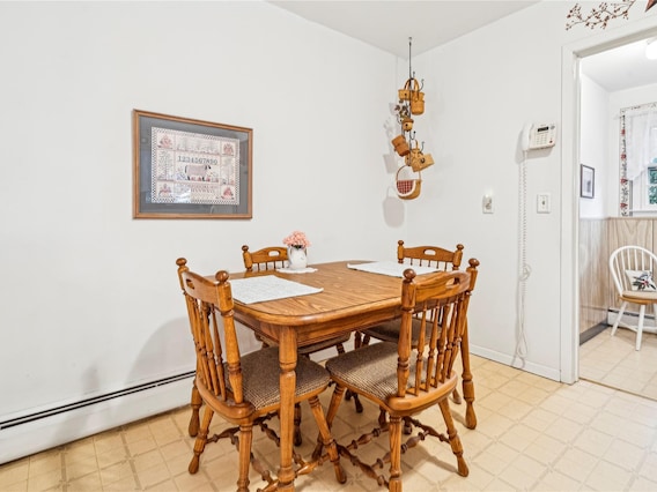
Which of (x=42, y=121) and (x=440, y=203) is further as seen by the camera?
(x=440, y=203)

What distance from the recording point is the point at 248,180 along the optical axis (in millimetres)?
2231

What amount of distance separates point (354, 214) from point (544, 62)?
161 centimetres

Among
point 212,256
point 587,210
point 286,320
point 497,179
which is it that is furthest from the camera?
point 587,210

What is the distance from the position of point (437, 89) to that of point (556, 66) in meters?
0.88

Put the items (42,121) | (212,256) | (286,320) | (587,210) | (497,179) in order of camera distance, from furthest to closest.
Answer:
(587,210)
(497,179)
(212,256)
(42,121)
(286,320)

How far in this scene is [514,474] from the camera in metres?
1.49

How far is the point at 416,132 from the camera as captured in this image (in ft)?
10.2

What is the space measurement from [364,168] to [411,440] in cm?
205

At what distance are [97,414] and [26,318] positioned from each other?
582 mm

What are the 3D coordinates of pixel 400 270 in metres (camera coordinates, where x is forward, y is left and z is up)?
(2.00, -0.41, -0.14)

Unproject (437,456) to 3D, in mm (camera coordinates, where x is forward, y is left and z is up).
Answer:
(1599, -491, -951)

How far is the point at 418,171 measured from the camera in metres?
2.80

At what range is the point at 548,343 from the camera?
2390mm

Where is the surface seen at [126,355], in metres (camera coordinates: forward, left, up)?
(1.86, 1.07, -0.58)

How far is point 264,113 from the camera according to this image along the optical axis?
231 centimetres

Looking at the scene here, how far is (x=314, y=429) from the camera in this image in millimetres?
1836

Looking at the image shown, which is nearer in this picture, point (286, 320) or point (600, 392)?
point (286, 320)

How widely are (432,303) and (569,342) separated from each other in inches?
63.4

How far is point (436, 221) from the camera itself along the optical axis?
3.01m

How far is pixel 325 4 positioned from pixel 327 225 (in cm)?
148

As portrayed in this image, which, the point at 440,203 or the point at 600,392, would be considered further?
the point at 440,203

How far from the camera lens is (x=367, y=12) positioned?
2.42m
